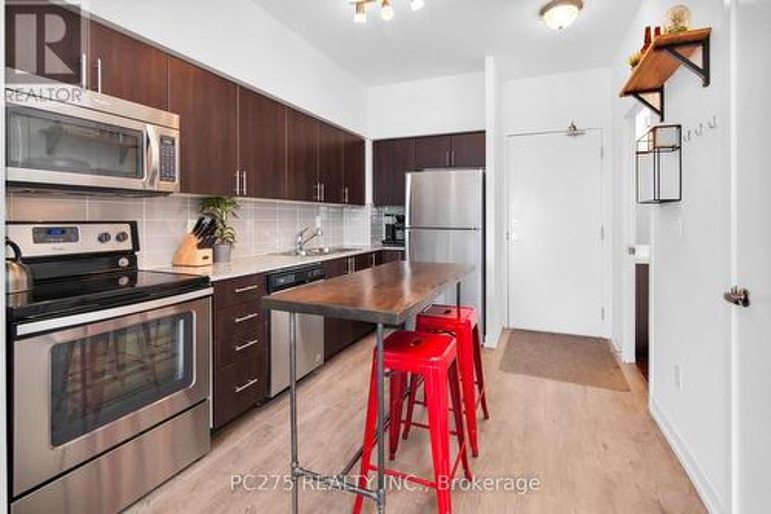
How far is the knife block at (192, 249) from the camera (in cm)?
251.6
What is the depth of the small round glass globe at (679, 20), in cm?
183.4
